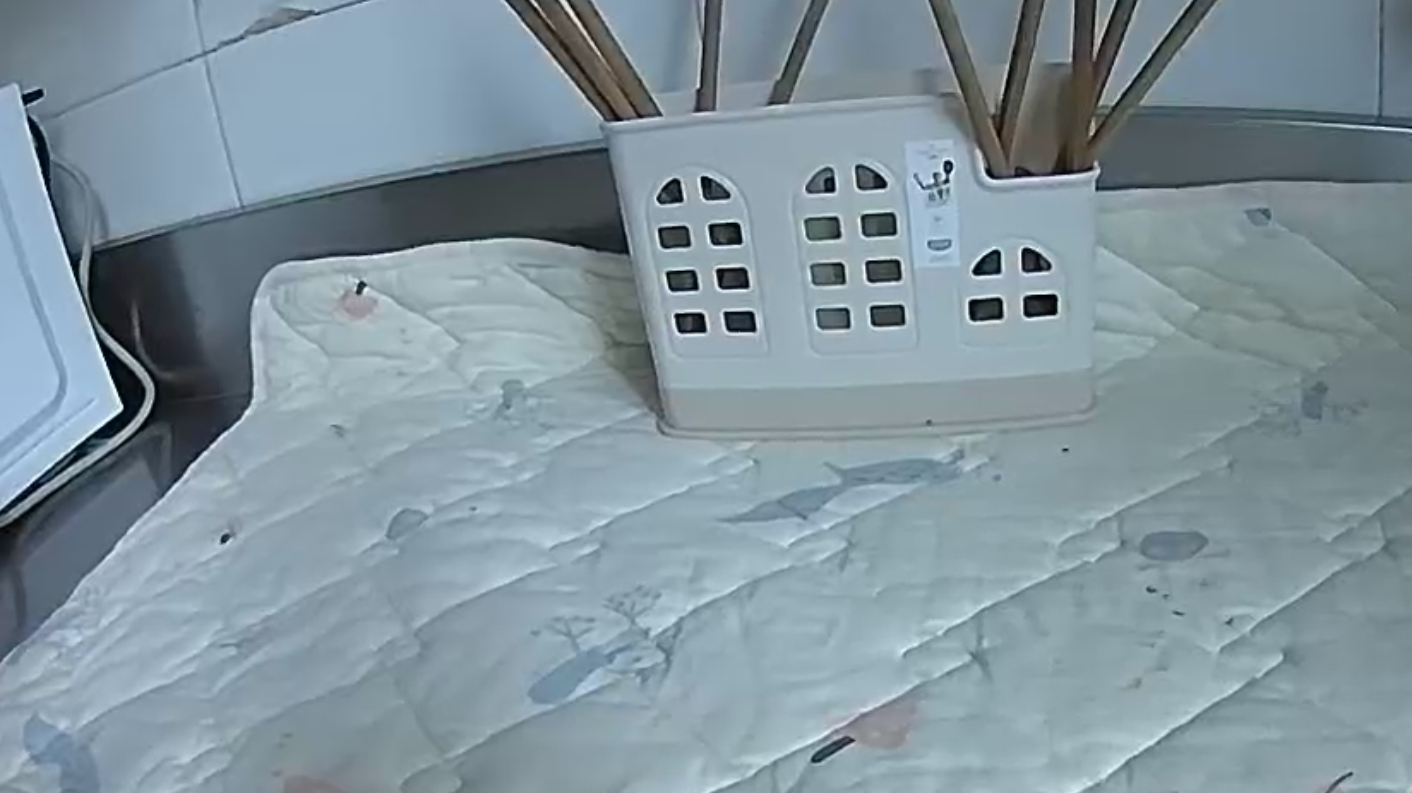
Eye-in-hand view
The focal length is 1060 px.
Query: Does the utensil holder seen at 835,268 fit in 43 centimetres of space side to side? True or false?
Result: true
